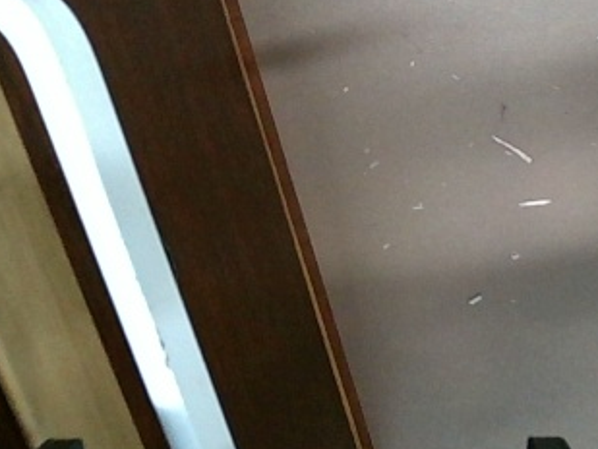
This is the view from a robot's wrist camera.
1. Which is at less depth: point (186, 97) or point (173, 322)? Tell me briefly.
Going with point (173, 322).
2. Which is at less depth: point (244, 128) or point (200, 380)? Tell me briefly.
Going with point (200, 380).
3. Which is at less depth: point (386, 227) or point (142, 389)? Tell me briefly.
Going with point (142, 389).
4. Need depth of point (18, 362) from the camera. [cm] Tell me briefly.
14.8 centimeters, roughly.
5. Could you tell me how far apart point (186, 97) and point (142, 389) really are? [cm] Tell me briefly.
Just about 10.4 centimeters.
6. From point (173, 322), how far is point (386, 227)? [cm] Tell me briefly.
Around 15.6 centimeters, point to point.
